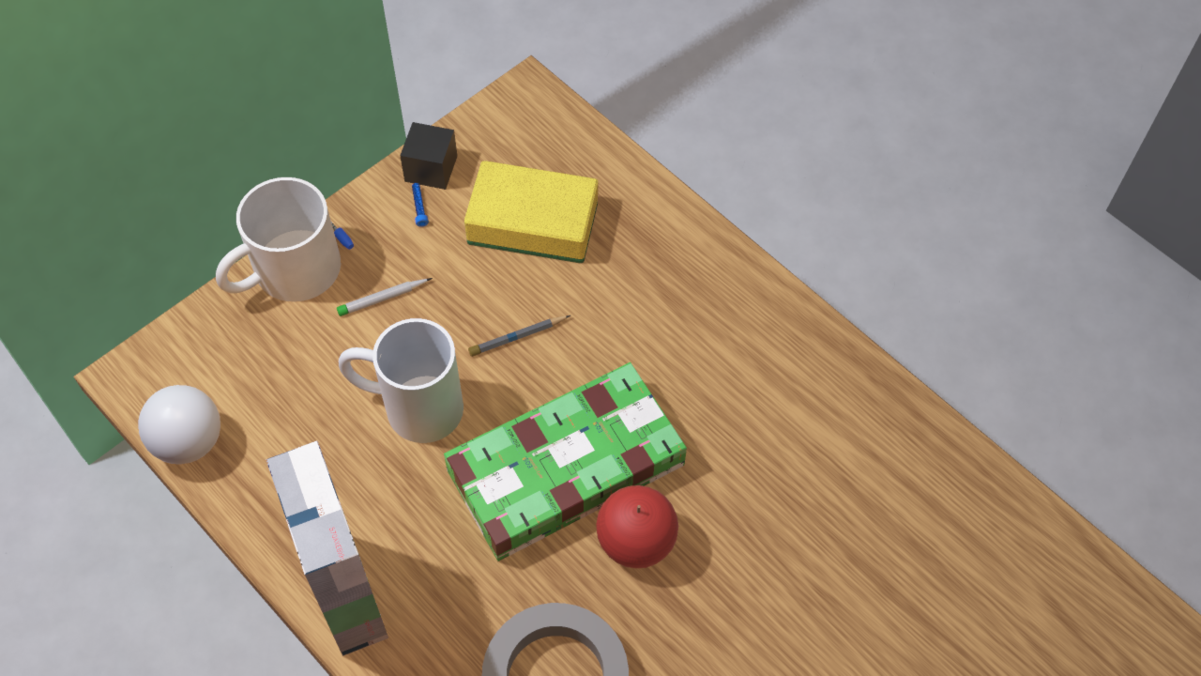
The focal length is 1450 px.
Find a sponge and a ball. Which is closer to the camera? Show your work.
Sponge: at (531, 211), depth ≈ 133.0 cm
Ball: at (179, 424), depth ≈ 119.1 cm
Compare the depths: 119.1 < 133.0
Closer: ball
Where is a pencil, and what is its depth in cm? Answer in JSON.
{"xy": [514, 335], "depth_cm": 129.8}
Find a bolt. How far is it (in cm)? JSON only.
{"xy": [419, 207], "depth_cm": 136.7}
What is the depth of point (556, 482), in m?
1.196
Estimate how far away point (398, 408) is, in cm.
120.6
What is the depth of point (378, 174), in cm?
139.8
